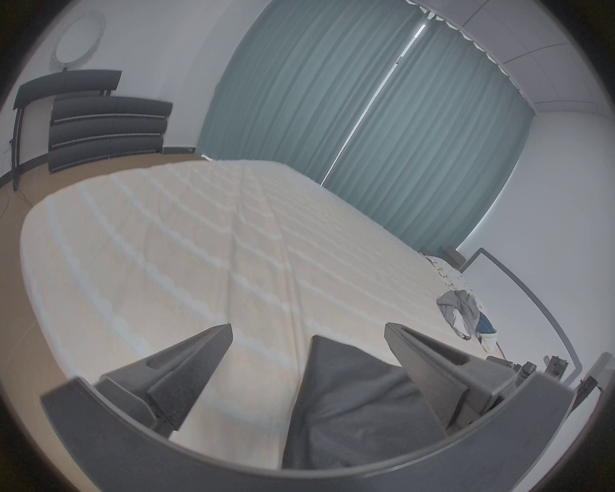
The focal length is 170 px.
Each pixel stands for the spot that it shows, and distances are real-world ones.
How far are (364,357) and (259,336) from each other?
0.157m

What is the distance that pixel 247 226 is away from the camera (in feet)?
1.121

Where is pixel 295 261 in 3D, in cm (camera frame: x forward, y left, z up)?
(34.1, 2.1, -3.0)

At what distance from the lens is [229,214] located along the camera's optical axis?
33.6cm

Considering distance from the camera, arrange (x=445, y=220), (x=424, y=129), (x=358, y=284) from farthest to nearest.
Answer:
(x=445, y=220) → (x=424, y=129) → (x=358, y=284)

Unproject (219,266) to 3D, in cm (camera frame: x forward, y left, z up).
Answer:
(22.9, 12.9, -2.9)

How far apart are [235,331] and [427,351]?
0.188m

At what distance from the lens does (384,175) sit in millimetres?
1417

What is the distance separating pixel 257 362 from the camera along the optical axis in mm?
159

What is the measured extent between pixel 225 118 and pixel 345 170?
1440mm

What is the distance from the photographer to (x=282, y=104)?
129.7 cm

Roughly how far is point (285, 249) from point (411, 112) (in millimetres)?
1742

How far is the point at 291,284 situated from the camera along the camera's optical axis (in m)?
0.279

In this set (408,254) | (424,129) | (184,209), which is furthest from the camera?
(424,129)

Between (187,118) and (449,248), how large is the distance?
10.785 ft

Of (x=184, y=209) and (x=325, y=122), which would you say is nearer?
(x=184, y=209)

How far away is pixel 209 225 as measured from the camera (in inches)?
11.08

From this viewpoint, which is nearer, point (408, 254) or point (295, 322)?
point (295, 322)

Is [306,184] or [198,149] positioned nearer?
[306,184]

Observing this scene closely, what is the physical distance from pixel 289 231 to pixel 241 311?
259mm

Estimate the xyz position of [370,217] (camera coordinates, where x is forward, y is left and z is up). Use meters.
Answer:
(1.618, -0.659, 0.297)

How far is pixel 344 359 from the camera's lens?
0.195 metres

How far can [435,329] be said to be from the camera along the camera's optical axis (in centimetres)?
41.7
